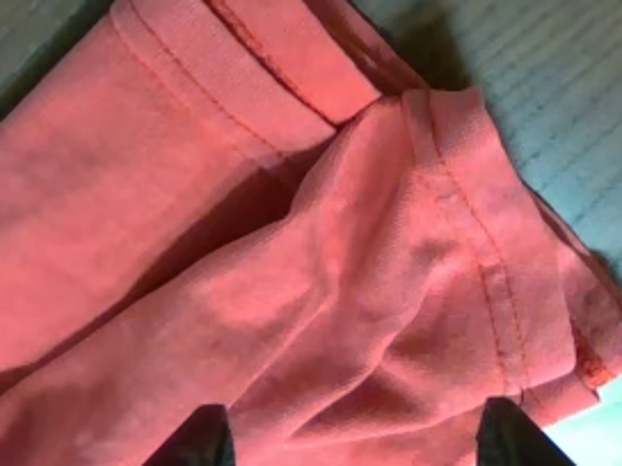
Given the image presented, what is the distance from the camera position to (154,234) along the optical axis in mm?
179

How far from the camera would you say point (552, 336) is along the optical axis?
0.178 m

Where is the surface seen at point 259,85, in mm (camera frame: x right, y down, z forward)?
(-11, -31, 155)

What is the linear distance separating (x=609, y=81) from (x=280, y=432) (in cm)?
11.7

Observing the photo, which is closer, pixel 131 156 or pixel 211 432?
pixel 211 432

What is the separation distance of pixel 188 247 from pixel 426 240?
57 millimetres

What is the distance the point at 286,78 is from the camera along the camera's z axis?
154 mm

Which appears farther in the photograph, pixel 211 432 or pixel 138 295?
pixel 138 295

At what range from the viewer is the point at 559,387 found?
189mm

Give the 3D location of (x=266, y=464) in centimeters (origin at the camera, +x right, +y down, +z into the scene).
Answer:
(-1.2, 6.2, 20.4)

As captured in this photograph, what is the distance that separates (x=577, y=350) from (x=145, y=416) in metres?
0.109

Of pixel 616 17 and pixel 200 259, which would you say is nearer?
pixel 616 17

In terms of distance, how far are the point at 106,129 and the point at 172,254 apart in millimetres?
35

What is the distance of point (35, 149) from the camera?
168 mm

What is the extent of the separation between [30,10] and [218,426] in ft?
0.365

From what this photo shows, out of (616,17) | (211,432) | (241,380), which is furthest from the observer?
(241,380)

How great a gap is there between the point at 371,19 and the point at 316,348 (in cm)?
7.9

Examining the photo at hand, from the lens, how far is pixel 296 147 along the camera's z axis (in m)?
0.165

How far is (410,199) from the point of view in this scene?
16.2 cm

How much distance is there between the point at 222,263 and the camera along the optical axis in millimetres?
170

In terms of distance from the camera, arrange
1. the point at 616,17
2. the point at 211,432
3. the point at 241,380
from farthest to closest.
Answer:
the point at 241,380, the point at 616,17, the point at 211,432

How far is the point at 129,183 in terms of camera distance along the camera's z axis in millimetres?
172

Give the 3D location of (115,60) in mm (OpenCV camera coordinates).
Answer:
(-41, -37, 158)
